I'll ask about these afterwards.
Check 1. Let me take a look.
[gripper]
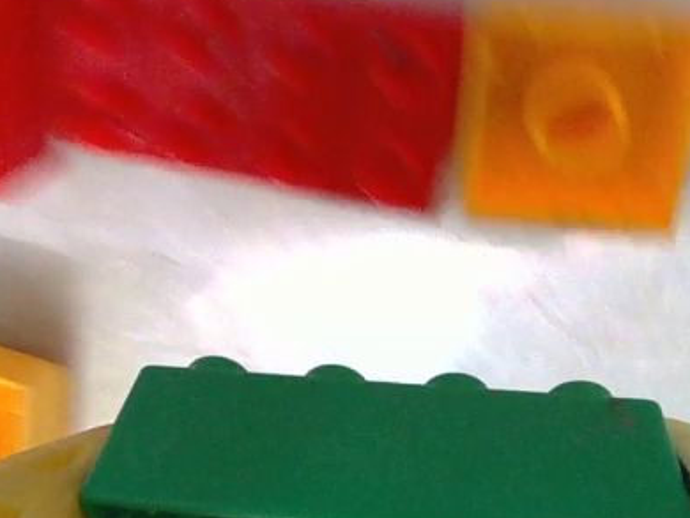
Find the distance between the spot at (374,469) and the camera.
2.8 inches
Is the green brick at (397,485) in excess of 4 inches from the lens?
nope
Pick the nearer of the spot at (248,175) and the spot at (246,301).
the spot at (248,175)
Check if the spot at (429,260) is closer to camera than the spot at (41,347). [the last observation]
yep
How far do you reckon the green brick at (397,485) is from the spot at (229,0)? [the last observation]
2.9 inches
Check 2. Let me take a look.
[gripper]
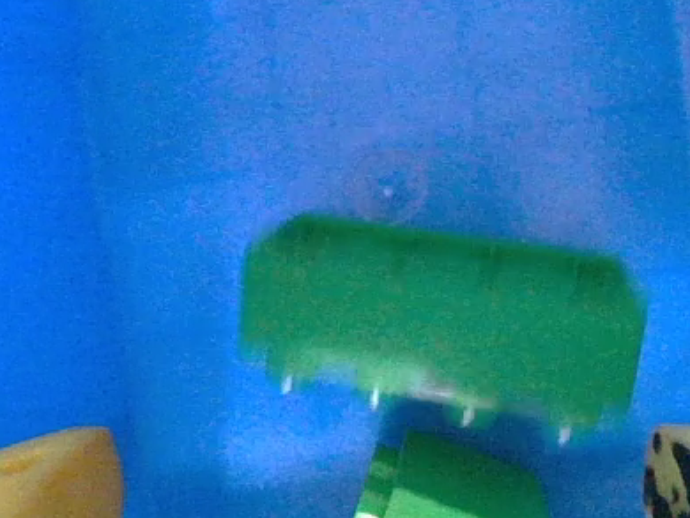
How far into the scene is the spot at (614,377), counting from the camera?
4.1 inches
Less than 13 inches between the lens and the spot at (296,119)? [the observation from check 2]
yep
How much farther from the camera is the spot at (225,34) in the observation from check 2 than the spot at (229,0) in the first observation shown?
1.8 inches
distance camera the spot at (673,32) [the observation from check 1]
3.5 inches
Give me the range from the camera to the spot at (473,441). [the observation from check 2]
5.8 inches
